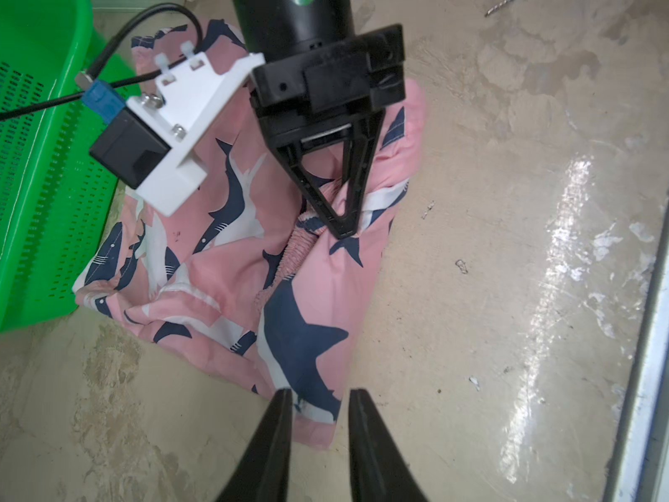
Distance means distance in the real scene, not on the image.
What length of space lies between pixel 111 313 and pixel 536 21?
445mm

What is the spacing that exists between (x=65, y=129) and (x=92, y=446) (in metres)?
0.327

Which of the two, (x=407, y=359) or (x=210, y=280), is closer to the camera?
(x=407, y=359)

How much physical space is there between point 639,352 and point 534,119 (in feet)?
0.546

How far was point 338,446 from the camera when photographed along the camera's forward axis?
0.239m

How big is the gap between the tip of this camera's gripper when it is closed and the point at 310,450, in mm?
188

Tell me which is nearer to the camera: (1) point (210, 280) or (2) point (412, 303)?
(2) point (412, 303)

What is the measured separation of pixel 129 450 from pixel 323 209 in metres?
0.336

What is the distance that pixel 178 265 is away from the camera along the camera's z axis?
290mm

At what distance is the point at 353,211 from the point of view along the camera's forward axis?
17.7cm

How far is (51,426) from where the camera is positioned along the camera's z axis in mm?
341

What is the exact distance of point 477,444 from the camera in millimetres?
212

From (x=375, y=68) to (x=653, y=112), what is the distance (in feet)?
0.720

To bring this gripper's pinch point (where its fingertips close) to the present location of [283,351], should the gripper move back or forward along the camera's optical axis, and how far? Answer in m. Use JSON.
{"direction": "forward", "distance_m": 0.084}

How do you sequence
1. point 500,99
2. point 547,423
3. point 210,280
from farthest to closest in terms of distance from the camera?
1. point 210,280
2. point 500,99
3. point 547,423

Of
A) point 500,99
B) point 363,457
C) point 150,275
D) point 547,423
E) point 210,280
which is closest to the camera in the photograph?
point 363,457

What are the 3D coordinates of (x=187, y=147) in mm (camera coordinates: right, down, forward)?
(-70, -47, 131)

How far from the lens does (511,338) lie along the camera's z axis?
0.212 metres

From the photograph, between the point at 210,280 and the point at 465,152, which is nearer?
the point at 465,152

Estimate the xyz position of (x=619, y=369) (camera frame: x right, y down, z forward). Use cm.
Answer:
(18.8, 7.3, 19.3)

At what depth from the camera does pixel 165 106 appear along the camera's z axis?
0.131 meters

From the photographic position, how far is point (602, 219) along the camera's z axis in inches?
8.00

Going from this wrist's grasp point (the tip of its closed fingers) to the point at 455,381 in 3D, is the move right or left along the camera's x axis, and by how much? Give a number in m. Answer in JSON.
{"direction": "right", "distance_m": 0.094}

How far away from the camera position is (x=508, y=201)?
221 millimetres

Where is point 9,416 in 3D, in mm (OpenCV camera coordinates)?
(-438, 208, 368)

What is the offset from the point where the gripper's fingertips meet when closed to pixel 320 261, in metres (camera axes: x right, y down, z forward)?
(-0.007, -0.042, 0.091)

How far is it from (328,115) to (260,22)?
0.161 ft
